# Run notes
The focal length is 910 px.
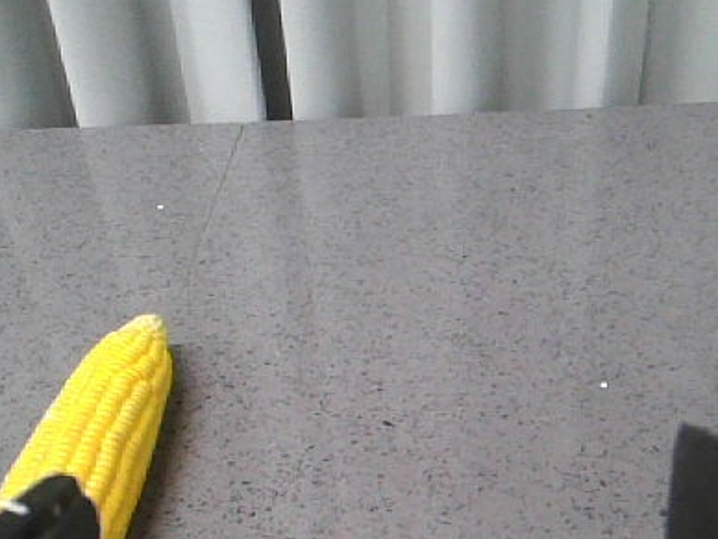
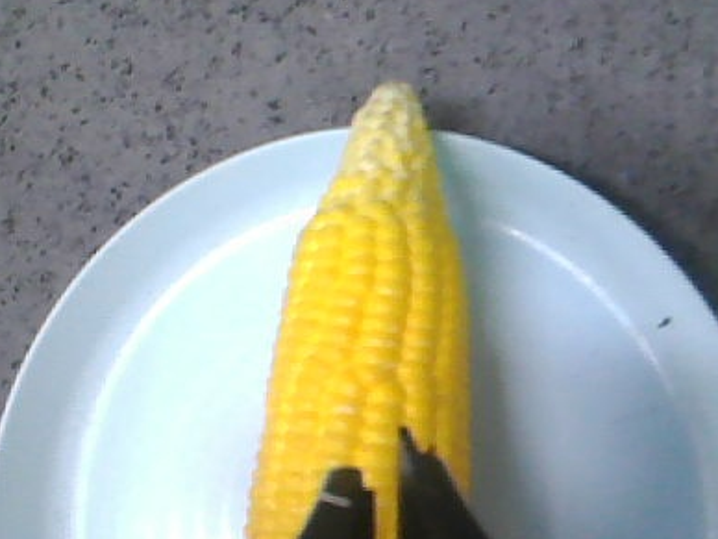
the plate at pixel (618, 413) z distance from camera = 20.9 centimetres.
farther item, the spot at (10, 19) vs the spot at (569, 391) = The spot at (10, 19).
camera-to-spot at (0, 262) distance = 26.3 centimetres.
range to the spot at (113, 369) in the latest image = 24.1 centimetres.
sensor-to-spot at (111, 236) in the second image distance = 25.6 centimetres.
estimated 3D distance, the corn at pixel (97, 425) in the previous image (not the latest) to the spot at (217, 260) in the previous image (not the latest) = 20.4 centimetres.
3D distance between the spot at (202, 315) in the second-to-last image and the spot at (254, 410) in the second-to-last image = 9.1 centimetres.
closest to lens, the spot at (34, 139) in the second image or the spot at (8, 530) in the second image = The spot at (8, 530) in the second image.
